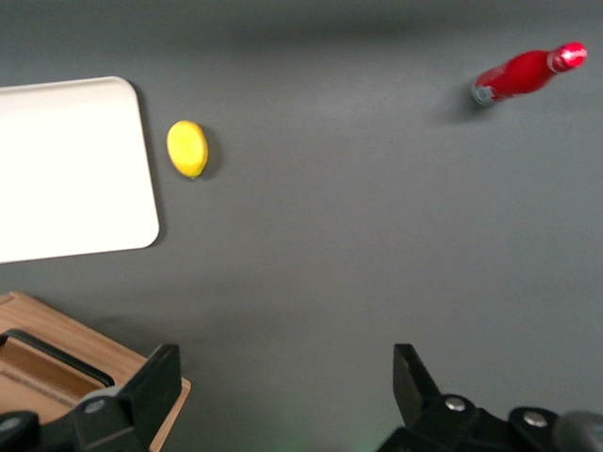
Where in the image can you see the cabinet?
[103, 363]

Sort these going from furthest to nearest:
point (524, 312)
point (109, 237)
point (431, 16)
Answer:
1. point (524, 312)
2. point (109, 237)
3. point (431, 16)

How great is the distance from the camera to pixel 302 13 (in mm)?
550

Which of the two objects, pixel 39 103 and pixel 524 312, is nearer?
pixel 39 103

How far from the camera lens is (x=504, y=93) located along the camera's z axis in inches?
19.68

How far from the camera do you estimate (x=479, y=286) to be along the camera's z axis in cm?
63.3

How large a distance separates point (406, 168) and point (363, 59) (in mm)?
184

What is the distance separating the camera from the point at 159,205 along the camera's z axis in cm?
59.4

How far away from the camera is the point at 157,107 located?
56.7 centimetres

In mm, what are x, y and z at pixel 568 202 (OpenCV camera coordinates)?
(446, -40, 611)

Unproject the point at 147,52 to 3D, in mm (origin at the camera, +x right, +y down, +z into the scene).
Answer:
(-244, -268, 553)

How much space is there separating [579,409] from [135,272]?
853 millimetres

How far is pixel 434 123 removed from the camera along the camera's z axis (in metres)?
0.583

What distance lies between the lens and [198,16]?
546 millimetres

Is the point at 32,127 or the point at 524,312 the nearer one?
the point at 32,127

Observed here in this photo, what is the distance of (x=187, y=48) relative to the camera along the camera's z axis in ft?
1.817

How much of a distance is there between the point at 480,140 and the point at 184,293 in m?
0.556

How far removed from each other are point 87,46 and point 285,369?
24.34 inches
